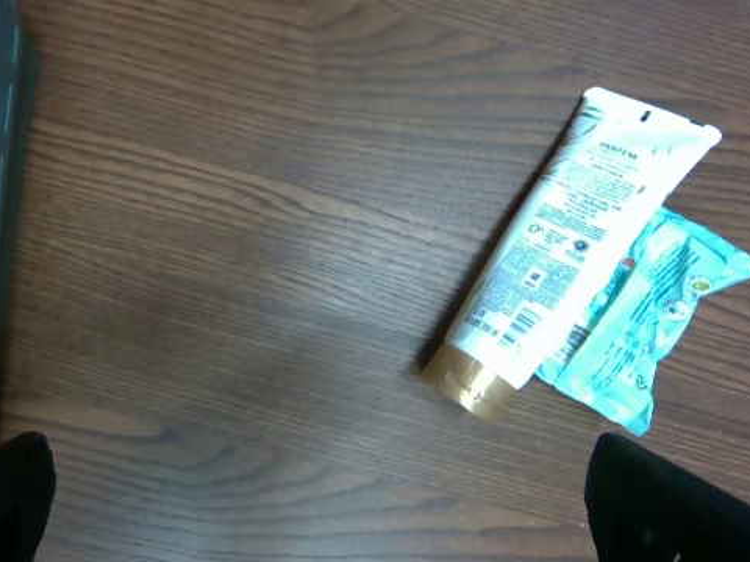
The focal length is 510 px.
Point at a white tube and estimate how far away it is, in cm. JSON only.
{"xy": [633, 147], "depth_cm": 28.9}
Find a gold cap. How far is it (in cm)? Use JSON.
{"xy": [457, 373], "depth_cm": 27.7}
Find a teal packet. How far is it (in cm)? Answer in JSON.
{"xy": [682, 264], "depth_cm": 28.1}
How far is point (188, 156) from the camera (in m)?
0.310
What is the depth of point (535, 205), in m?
0.299
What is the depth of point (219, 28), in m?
0.311
